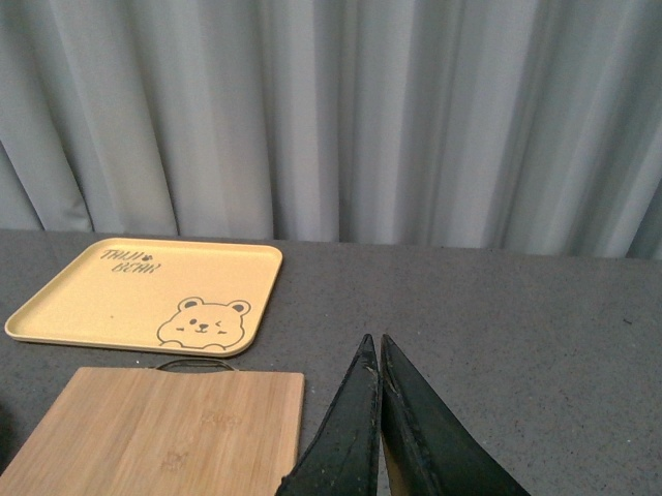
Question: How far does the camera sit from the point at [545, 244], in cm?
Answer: The point at [545, 244] sits about 67.4 centimetres away.

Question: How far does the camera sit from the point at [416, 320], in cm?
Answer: The point at [416, 320] sits about 52.4 centimetres away.

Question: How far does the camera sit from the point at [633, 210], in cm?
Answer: The point at [633, 210] sits about 63.0 centimetres away.

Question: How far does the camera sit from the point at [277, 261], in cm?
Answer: The point at [277, 261] sits about 63.8 centimetres away.

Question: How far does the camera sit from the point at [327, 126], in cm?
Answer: The point at [327, 126] sits about 60.1 centimetres away.

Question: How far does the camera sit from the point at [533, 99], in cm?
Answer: The point at [533, 99] sits about 58.8 centimetres away.

